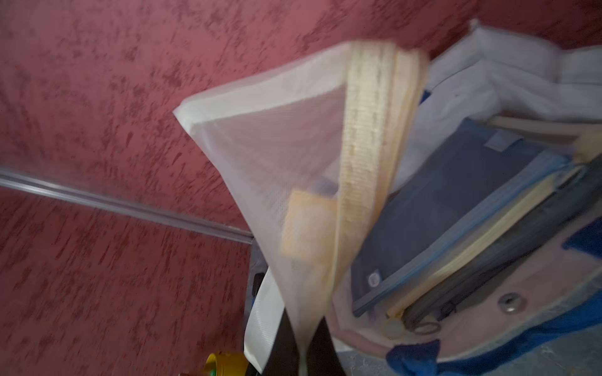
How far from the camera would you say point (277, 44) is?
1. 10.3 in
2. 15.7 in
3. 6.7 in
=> 1. 10.3 in
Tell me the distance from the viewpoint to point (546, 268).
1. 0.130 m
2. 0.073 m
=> 1. 0.130 m
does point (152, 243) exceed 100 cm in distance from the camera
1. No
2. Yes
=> 1. No
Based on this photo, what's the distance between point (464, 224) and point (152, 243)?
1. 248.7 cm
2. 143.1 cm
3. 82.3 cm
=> 3. 82.3 cm
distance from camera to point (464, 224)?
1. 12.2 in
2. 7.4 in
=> 2. 7.4 in
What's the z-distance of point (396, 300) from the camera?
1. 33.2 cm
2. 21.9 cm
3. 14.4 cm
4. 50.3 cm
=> 2. 21.9 cm
